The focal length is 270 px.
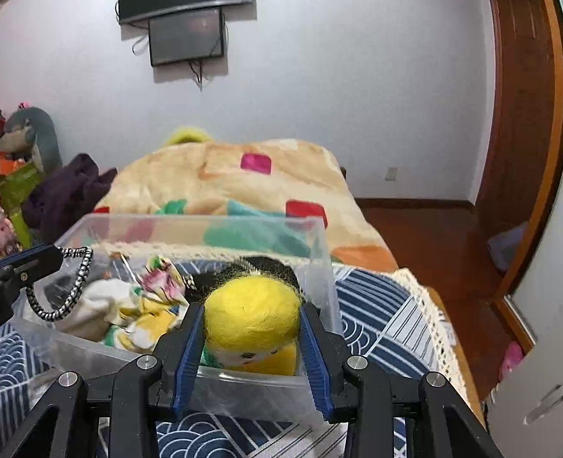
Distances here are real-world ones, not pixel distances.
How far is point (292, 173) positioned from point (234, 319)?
25.86 inches

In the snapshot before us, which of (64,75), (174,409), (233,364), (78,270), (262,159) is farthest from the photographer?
(64,75)

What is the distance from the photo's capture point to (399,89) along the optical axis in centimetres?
138.6

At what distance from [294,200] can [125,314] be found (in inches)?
18.99

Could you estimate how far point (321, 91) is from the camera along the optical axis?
1.368m

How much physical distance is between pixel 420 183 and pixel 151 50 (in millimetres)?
1879

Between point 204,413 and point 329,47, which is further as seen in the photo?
point 329,47

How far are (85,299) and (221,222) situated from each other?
0.463 ft

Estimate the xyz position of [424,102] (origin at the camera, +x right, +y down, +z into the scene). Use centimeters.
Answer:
(94.3, -81.9, 143.7)

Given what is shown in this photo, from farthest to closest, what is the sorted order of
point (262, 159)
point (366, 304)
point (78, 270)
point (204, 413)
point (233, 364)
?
point (262, 159)
point (366, 304)
point (78, 270)
point (204, 413)
point (233, 364)

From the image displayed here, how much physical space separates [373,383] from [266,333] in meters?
0.047

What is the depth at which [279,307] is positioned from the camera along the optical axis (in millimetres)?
105

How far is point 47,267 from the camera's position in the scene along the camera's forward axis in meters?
0.121

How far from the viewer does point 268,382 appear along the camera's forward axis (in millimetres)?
110

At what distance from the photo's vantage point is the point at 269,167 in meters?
0.725

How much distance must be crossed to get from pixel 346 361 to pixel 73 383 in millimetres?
85

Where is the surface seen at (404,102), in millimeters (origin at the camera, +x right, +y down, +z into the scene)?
(789, -792, 1433)

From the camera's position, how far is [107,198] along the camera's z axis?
2.013ft

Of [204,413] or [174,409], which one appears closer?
[174,409]

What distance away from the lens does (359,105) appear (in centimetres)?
142.8

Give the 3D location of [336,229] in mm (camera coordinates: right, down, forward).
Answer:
(105, 1, 510)

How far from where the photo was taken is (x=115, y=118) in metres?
1.262

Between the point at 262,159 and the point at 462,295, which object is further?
the point at 462,295
